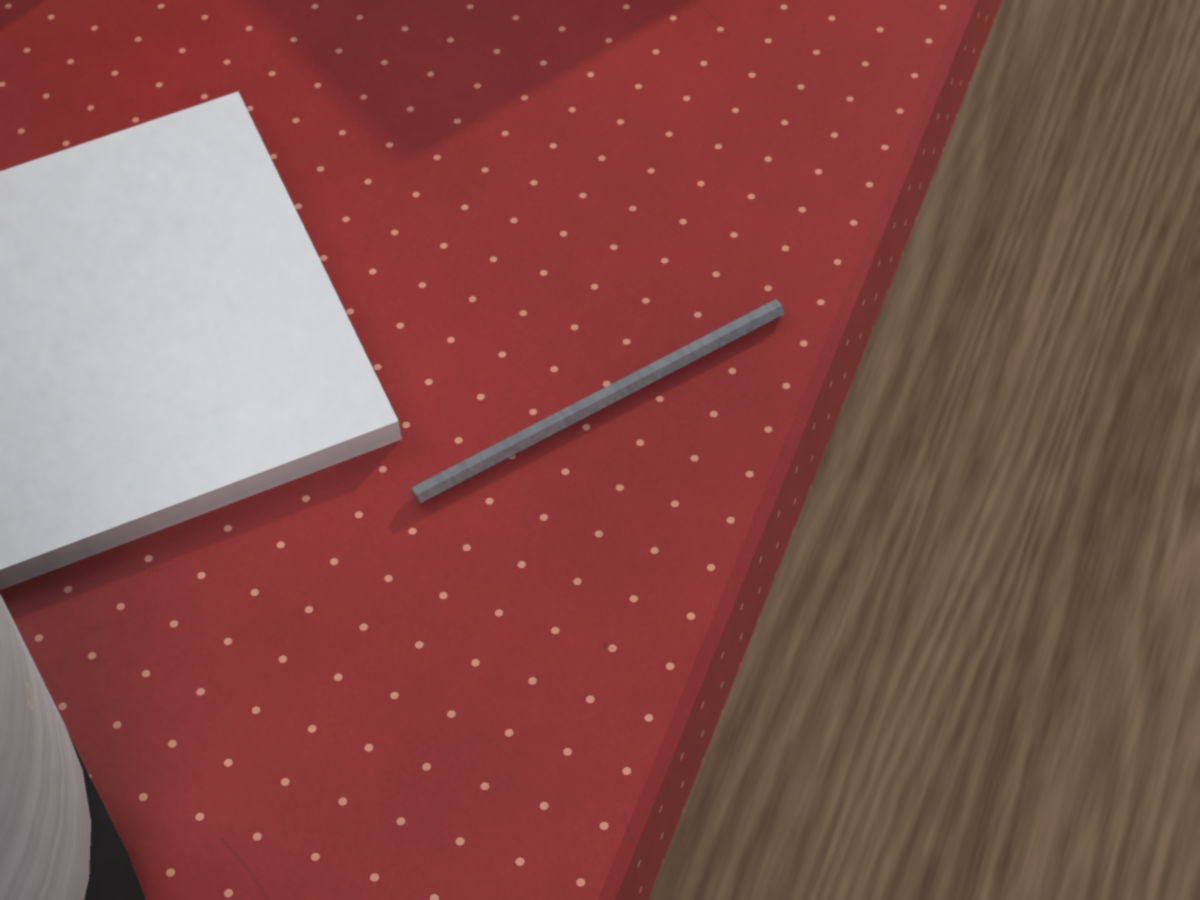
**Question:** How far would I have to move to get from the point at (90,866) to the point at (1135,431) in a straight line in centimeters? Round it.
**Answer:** 105 cm

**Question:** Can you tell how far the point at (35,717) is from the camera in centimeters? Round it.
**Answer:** 26 cm

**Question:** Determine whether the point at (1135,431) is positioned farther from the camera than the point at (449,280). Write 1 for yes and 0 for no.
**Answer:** 1

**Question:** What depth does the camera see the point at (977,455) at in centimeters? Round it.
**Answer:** 126 cm

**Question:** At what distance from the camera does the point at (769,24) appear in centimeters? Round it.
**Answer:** 42 cm

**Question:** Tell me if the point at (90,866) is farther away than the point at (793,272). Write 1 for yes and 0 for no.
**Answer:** 0

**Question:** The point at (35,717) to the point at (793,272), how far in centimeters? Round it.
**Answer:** 17 cm

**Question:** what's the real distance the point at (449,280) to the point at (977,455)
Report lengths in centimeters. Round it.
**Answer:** 90 cm

